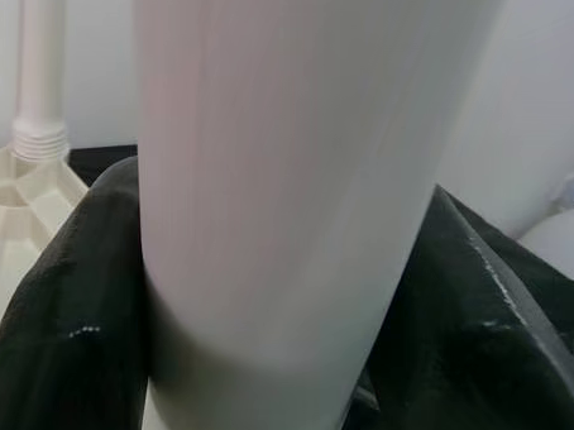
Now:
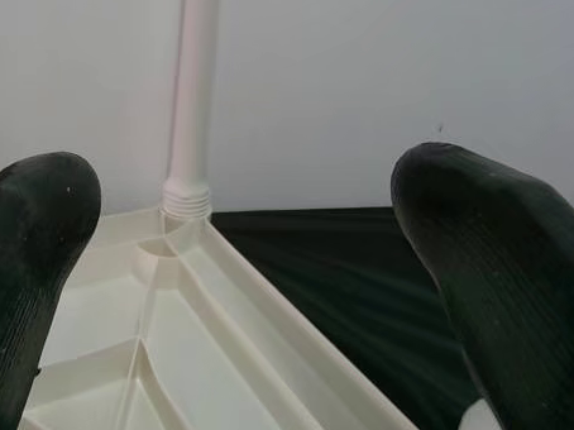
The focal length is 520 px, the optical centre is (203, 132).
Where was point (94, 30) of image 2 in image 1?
out of view
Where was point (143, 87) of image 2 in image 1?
out of view
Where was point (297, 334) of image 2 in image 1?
hidden
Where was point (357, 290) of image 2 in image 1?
hidden
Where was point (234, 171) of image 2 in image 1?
[95, 105]
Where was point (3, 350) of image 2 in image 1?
on the gripper
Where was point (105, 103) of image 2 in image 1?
out of view
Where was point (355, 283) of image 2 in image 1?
hidden
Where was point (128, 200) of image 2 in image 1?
out of view
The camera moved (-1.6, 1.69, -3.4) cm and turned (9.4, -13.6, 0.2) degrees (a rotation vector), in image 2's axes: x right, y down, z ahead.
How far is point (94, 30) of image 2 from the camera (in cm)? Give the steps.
Match in image 1: out of view, so can't triangulate
Estimated depth ≈ 47.1 cm
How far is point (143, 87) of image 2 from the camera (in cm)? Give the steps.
Match in image 1: out of view, so can't triangulate
Estimated depth ≈ 49.2 cm
